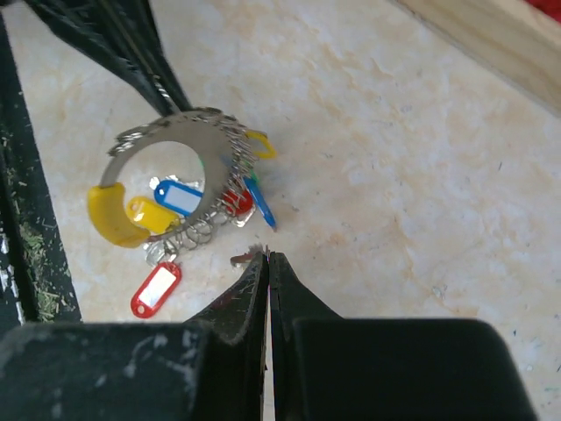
**Question:** Picture a shutter sliding down over the image from the top. Which gets covered first: the yellow-tagged key near 145,212 or the red tag near 164,278?
[A] the yellow-tagged key
[B] the red tag
**Answer:** [A]

**Question:** Would a gripper entering from the right border of the photo reach the yellow-tagged key near 145,212 sooner than one entering from the left border?
[A] yes
[B] no
**Answer:** [B]

